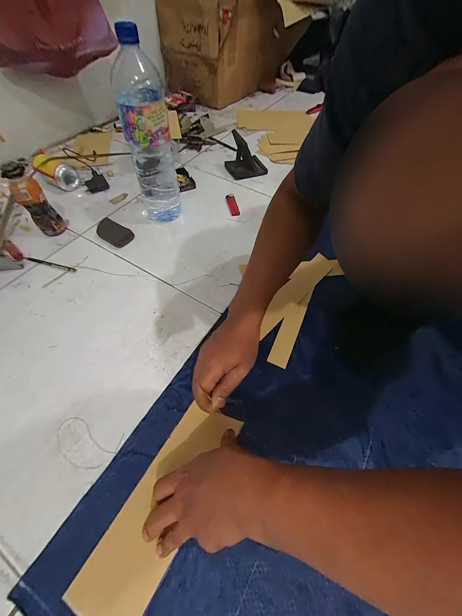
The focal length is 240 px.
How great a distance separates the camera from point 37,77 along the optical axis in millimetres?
647

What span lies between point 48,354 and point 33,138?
855 millimetres

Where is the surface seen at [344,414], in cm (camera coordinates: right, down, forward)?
(17.4, 16.3, 36.7)

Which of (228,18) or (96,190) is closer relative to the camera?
(96,190)

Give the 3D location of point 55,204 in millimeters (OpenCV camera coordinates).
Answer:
(-471, -279, 620)

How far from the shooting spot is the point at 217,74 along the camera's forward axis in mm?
900

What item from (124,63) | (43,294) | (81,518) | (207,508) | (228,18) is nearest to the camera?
(207,508)

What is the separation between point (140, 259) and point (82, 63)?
0.643 meters

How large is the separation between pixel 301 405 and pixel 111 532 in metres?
0.292

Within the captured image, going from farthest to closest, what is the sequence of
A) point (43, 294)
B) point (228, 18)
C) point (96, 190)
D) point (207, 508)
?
1. point (228, 18)
2. point (96, 190)
3. point (43, 294)
4. point (207, 508)

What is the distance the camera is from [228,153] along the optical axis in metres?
0.781

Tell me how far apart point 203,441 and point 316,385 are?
0.645 ft

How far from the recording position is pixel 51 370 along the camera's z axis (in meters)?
0.376

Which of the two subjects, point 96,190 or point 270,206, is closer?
point 270,206

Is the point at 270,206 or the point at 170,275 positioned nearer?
the point at 270,206

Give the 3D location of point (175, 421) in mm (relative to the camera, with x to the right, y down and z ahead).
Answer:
(-81, 166, 349)

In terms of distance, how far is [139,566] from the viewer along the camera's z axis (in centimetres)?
26.8

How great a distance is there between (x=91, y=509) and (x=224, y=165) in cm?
83.9

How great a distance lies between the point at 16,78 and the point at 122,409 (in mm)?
942

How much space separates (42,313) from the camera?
432 mm

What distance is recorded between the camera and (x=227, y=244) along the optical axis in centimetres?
55.2

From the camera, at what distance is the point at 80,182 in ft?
2.062

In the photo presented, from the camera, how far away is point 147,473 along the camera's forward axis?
0.313m
